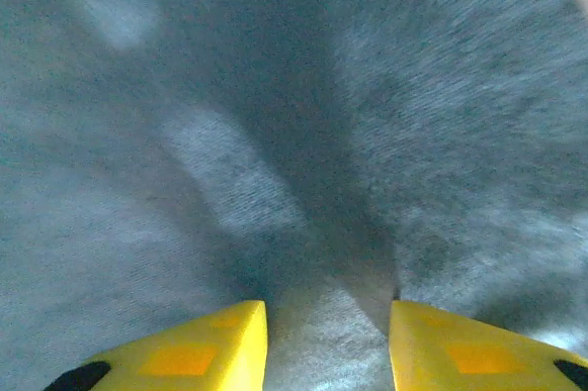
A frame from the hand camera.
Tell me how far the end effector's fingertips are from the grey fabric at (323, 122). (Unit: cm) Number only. 4.6
